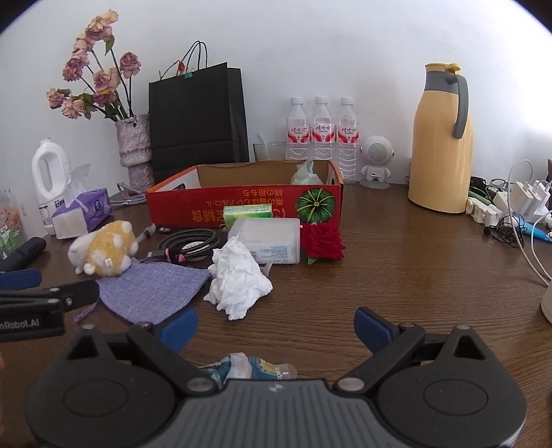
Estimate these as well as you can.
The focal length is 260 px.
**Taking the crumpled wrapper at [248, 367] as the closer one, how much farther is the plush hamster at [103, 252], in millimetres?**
Around 94 mm deeper.

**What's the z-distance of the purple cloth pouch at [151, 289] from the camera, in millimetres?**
265 mm, roughly.

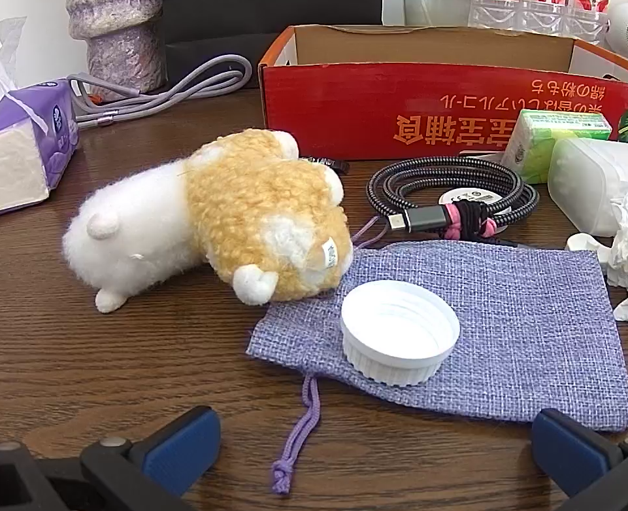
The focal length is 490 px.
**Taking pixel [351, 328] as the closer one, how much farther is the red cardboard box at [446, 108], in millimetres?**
Around 154 mm deeper.

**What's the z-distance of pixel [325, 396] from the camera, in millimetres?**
167 mm, roughly.

